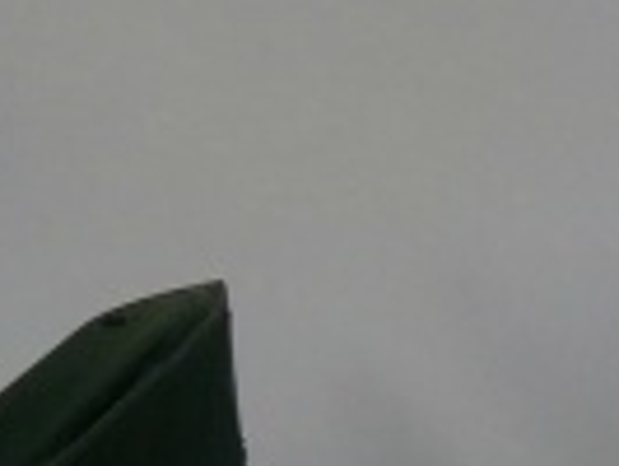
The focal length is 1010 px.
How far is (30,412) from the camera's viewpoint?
7.8 cm

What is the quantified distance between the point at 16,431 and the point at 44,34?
218 mm

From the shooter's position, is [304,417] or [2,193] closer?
[304,417]

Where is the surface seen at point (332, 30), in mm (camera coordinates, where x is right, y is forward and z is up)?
(7, 258, 50)

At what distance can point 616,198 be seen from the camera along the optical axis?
0.657 feet

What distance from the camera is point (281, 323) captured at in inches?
7.75

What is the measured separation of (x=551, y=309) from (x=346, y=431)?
0.044 metres

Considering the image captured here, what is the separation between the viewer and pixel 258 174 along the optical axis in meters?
0.227

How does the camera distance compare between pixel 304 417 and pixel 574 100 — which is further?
pixel 574 100

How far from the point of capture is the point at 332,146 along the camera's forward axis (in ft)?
0.750

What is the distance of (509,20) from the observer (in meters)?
0.247

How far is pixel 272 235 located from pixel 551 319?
6.2 cm

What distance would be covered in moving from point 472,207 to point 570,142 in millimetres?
28

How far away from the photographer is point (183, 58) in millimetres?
261

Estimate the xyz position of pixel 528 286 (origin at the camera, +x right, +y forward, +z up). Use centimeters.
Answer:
(4.2, 19.0, -1.0)

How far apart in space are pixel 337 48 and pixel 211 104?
0.108 ft

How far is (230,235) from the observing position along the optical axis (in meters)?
0.216

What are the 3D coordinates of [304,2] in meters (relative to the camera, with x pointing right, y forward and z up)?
(0.000, 0.269, 0.059)

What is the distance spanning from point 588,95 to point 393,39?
2.06 inches

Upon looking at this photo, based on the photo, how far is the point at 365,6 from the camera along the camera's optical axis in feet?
0.859

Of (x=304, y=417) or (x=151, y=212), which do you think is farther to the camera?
(x=151, y=212)
